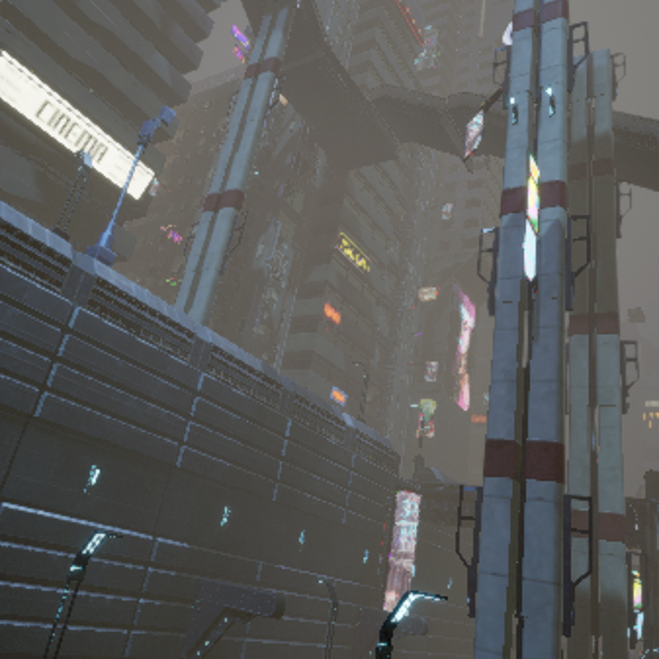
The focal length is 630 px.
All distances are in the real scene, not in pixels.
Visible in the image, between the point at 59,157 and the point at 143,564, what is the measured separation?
21718mm

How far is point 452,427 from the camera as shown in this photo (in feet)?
241

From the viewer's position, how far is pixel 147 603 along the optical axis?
21.5 m

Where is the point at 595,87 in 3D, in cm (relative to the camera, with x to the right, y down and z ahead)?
(1515, -1393, 3492)

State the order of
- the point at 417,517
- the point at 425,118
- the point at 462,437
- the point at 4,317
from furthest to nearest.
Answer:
the point at 462,437 > the point at 425,118 > the point at 417,517 > the point at 4,317

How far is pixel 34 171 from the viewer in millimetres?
30933

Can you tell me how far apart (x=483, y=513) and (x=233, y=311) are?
29.9 metres

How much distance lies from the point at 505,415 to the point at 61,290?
1424 cm

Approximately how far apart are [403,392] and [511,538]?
4925 cm

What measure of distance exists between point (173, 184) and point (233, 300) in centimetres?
1784

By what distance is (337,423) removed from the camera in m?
33.2

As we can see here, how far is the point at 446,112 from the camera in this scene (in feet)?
139

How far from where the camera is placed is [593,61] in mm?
35685

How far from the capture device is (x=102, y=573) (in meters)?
20.1

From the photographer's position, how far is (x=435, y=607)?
40363 millimetres

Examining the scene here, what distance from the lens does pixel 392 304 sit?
62.3 metres

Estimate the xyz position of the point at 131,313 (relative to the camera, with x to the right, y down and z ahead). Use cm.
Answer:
(-707, -64, 2225)

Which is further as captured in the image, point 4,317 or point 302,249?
point 302,249

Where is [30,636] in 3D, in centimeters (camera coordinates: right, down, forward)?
(-835, 846, 1804)

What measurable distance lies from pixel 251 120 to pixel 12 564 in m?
23.4

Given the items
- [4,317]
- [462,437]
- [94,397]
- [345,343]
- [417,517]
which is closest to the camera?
[4,317]

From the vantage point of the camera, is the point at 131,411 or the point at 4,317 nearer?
the point at 4,317

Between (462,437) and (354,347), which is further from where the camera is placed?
(462,437)
